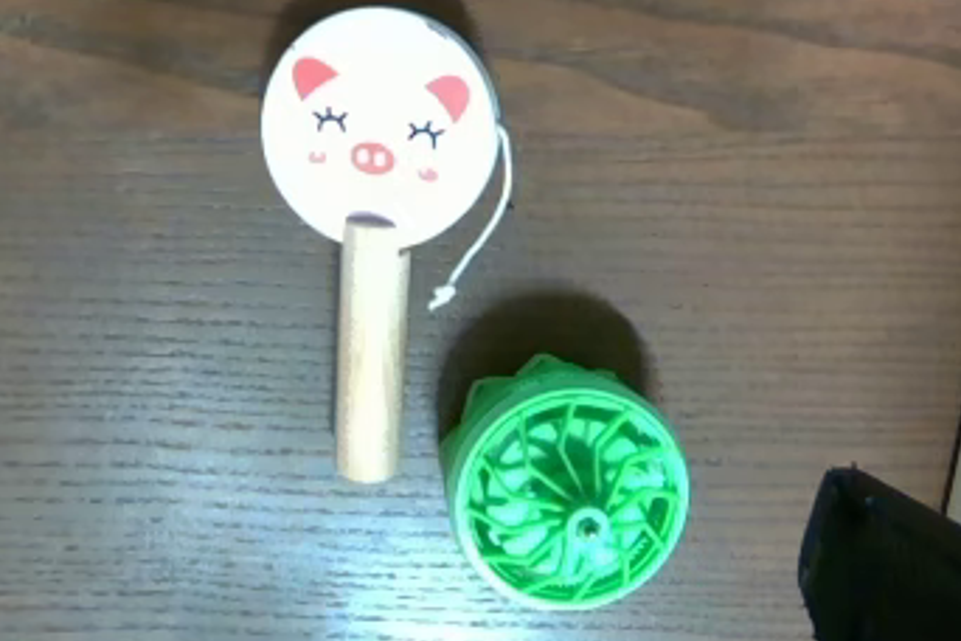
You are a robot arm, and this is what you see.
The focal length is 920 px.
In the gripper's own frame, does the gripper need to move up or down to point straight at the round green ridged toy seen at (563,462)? Down
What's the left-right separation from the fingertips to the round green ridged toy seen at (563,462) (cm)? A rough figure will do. Right by 4 cm
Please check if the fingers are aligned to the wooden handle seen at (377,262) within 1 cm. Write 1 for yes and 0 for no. 0
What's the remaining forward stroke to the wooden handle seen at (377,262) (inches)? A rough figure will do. ~4 in
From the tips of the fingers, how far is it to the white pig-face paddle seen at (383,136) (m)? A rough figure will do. ~0.10 m
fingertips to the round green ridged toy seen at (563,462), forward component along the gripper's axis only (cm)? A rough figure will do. ~8 cm
